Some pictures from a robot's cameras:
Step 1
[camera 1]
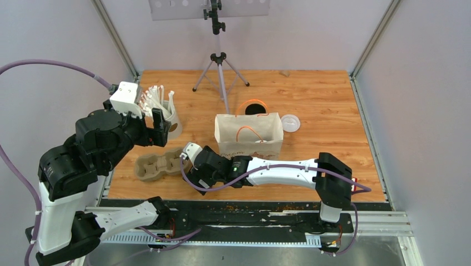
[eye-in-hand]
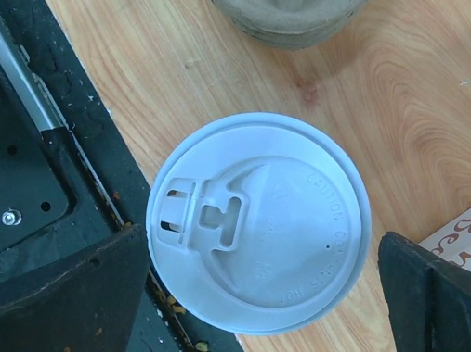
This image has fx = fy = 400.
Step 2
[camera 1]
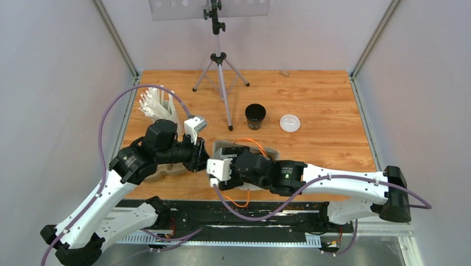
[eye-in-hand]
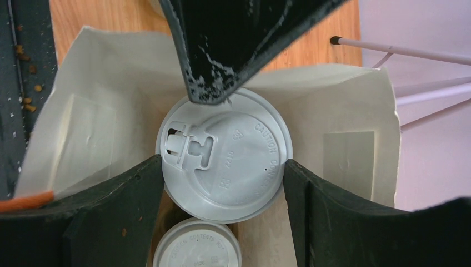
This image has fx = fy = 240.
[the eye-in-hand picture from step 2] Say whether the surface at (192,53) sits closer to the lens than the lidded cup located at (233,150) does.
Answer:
yes
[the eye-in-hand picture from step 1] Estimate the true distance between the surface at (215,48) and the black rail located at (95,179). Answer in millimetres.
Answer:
approximately 118 mm
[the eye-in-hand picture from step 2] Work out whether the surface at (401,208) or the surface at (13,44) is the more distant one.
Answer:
the surface at (401,208)
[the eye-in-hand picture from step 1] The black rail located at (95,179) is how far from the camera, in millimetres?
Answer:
approximately 279 mm
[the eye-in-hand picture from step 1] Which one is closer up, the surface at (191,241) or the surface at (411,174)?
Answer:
the surface at (191,241)
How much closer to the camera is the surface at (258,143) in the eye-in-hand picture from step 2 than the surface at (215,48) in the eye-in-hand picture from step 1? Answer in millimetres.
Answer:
105 mm
